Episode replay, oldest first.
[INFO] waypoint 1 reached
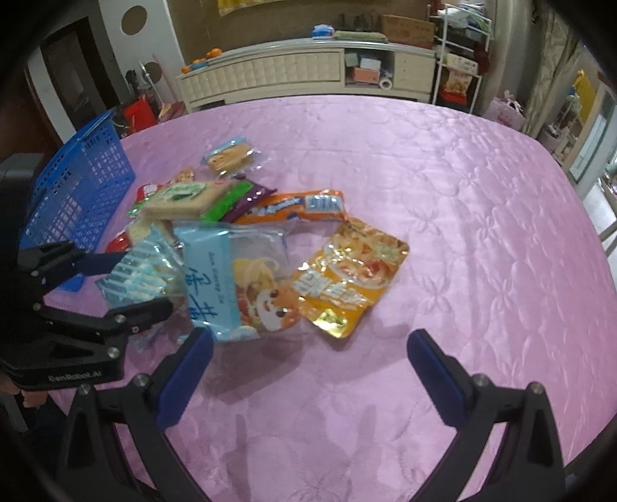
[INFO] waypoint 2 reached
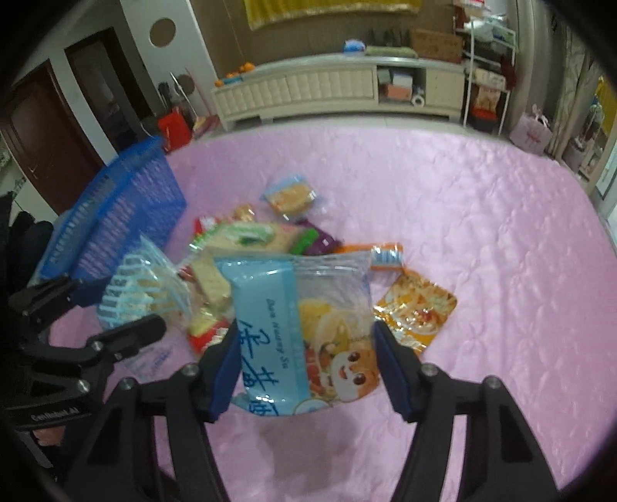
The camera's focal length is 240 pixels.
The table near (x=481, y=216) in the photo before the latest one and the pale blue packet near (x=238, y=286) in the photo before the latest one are 23.7 cm apart.
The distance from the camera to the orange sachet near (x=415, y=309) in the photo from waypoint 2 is 19.3 cm.
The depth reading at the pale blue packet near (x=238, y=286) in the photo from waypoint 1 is 13.6 cm.
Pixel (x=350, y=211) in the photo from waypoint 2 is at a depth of 27.6 cm.
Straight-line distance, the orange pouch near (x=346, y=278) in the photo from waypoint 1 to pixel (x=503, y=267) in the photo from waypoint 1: 15.3 cm.
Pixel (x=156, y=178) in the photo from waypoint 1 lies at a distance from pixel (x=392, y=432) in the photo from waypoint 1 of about 39.5 cm.
